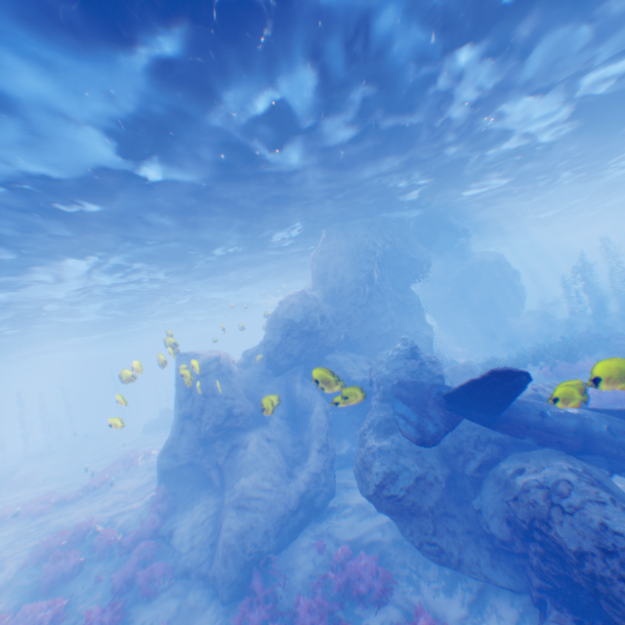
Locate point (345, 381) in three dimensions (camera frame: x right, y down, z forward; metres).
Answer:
(1.63, 3.44, 15.60)

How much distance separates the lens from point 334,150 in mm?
11898

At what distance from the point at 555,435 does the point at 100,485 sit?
2375 centimetres

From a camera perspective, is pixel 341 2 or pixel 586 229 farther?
pixel 586 229

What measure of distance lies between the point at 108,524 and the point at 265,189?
16.0m

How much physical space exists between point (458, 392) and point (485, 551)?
4.71 metres

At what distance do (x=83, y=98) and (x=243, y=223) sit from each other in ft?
30.9

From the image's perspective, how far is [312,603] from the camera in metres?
9.36

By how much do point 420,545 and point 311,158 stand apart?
13.4 m

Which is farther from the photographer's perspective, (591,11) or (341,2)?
(591,11)

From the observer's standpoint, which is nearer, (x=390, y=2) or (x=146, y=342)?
(x=390, y=2)

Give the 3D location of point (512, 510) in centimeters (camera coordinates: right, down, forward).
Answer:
(494, 489, 772)

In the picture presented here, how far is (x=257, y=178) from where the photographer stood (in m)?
12.5

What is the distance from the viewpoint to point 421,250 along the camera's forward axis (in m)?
23.0

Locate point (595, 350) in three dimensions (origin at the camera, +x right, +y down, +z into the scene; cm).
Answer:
(1480, 197, 1636)

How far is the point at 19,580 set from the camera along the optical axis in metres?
12.2

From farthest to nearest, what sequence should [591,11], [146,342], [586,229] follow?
1. [146,342]
2. [586,229]
3. [591,11]

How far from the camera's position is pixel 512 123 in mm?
13047

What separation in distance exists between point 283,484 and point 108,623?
6.60 m

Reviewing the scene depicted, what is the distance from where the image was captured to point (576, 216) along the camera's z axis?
38.8 metres

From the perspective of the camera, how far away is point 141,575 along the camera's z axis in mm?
11094

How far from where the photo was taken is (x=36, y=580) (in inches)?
476

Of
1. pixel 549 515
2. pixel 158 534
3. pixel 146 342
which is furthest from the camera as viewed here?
pixel 146 342
